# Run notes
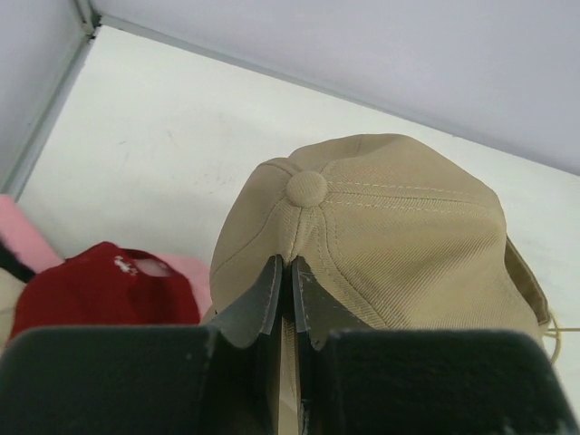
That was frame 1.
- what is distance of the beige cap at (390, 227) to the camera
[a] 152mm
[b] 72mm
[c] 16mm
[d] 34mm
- a
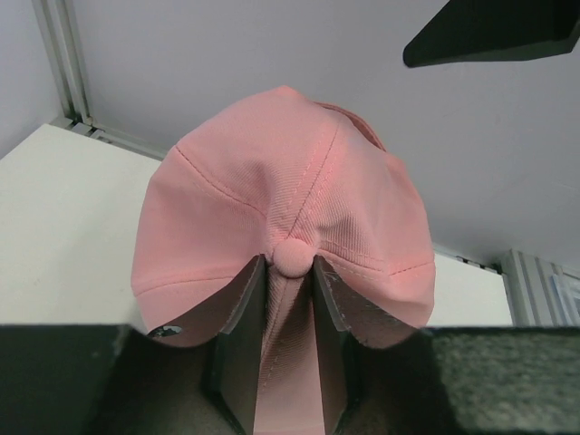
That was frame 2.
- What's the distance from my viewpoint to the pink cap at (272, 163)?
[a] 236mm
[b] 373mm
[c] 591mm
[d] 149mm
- d
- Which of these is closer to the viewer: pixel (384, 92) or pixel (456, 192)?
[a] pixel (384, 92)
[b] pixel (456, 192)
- a
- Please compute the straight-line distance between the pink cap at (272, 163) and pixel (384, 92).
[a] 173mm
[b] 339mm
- b
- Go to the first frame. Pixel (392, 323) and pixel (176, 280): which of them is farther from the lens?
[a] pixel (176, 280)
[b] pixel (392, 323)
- a
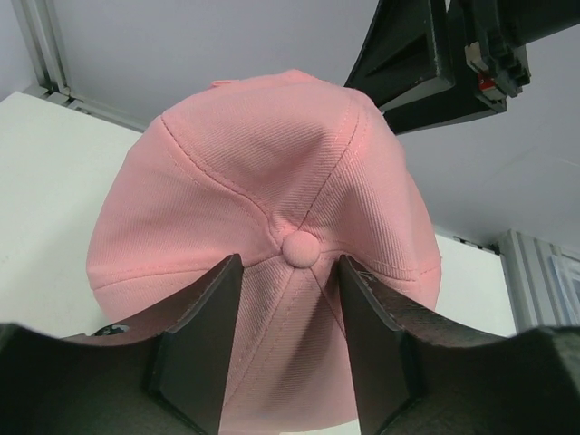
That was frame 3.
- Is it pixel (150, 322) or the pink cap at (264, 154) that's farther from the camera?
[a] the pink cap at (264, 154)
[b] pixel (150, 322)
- a
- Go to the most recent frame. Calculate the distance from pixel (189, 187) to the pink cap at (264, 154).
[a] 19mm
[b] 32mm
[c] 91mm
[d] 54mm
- b
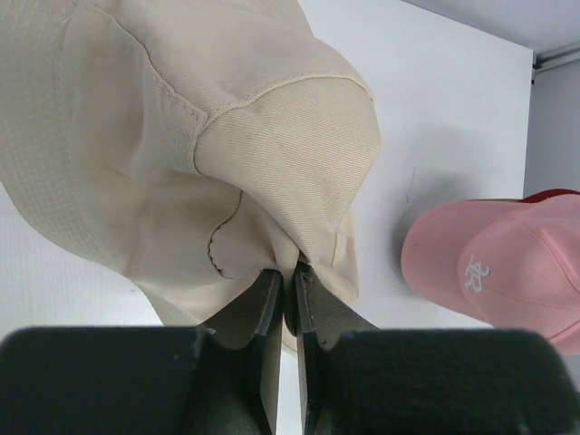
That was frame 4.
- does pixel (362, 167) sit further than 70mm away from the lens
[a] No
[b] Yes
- b
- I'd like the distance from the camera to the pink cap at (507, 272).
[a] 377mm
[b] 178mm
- a
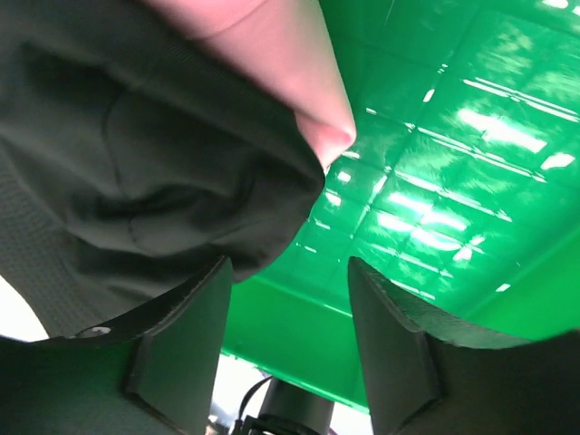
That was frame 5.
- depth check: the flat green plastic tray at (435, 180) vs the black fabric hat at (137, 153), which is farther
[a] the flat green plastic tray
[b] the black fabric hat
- a
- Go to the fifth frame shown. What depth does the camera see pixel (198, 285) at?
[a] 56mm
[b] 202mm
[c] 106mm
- c
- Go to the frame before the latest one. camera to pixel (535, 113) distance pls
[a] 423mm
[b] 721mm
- b
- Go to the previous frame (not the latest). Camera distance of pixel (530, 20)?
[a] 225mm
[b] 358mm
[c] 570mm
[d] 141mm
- c
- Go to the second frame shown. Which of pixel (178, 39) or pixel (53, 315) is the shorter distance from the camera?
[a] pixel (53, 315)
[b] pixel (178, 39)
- a
